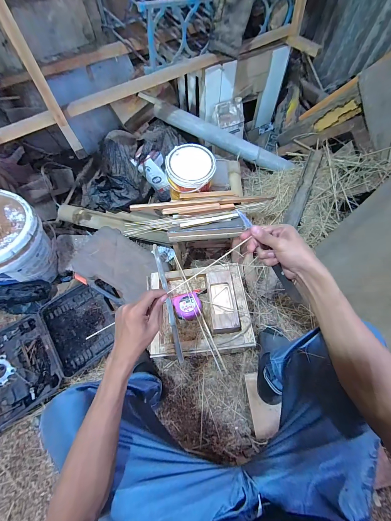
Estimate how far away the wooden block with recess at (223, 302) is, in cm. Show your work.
Edge pixels: (219, 270), (227, 333)
Actual size ≈ 18.0 cm
Size in pixels = sqrt((227 - 219)^2 + (333 - 270)^2) = 64 px
Focal length ≈ 220 px
Distance = focal length * actual size / size in pixels = 220 * 18.0 / 64 = 61.9 cm
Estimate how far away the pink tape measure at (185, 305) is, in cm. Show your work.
Edge pixels: (173, 305), (202, 306)
Actual size ≈ 8.7 cm
Size in pixels = sqrt((202 - 173)^2 + (306 - 305)^2) = 29 px
Distance = focal length * actual size / size in pixels = 220 * 8.7 / 29 = 66.0 cm
